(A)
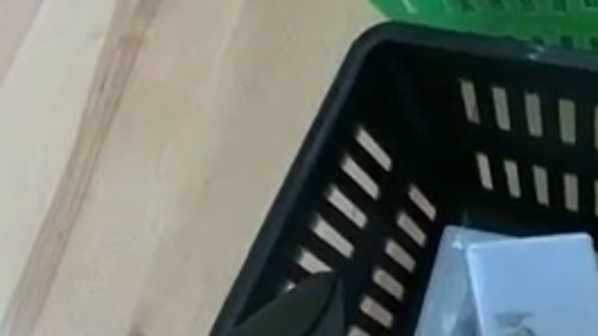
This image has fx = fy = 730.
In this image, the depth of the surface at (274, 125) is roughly 8.6 inches.
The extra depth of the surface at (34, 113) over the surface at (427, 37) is 4.7 inches.
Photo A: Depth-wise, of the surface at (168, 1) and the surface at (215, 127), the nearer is the surface at (215, 127).
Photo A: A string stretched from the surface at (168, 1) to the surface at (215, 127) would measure 2.5 inches.
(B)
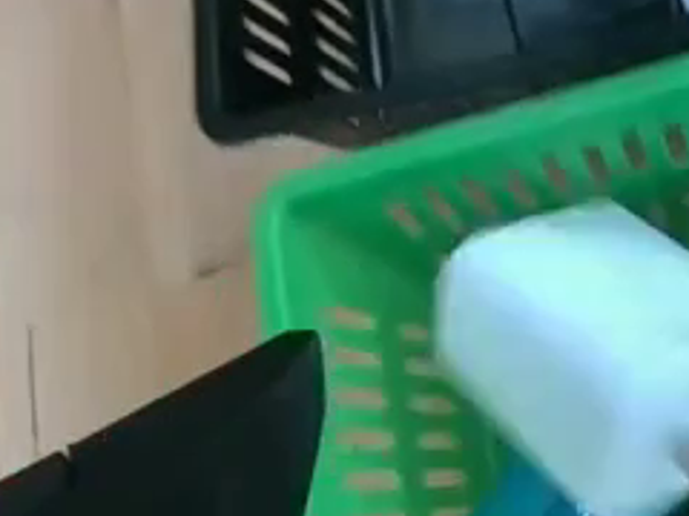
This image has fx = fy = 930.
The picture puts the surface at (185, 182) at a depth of 9.4 inches.
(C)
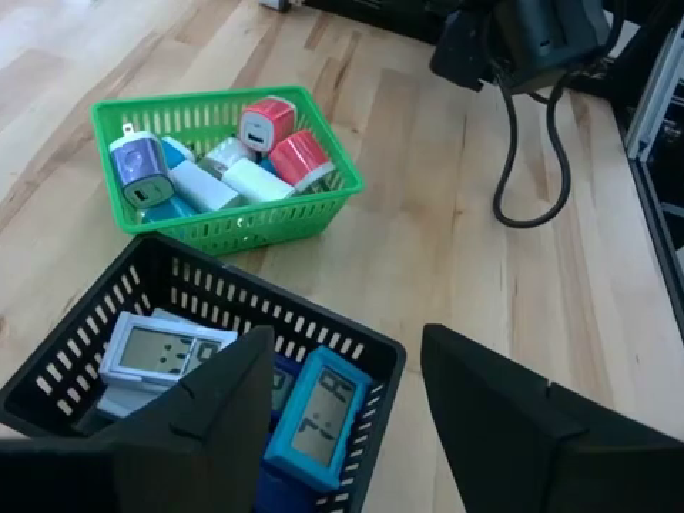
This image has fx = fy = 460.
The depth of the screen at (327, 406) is 9.1 inches.
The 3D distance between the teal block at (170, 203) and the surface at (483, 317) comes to 9.0 inches.
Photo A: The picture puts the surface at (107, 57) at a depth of 10.3 inches.
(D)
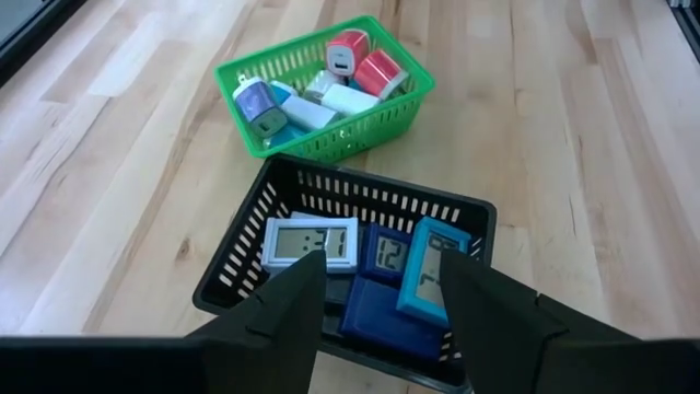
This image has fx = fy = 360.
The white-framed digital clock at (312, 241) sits 9.3 inches from the camera.
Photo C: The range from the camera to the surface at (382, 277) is 13.2 inches.
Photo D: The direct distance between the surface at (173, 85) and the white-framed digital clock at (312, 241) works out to 10.1 inches.
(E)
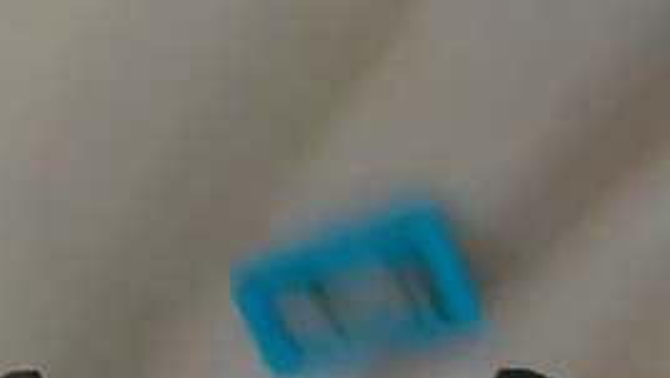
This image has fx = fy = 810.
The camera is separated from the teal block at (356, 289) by 9.1 inches.
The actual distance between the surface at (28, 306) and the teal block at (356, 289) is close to 4.5 inches.
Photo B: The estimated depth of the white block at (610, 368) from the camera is 5.6 inches.
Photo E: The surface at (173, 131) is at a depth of 9.5 inches.
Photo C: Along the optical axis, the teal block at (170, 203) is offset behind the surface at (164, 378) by 2.5 inches.
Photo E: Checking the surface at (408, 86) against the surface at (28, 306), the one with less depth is the surface at (408, 86).
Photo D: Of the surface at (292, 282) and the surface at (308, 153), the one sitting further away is the surface at (308, 153).
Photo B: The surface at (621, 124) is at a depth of 5.6 inches.
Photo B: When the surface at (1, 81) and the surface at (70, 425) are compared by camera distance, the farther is the surface at (1, 81).
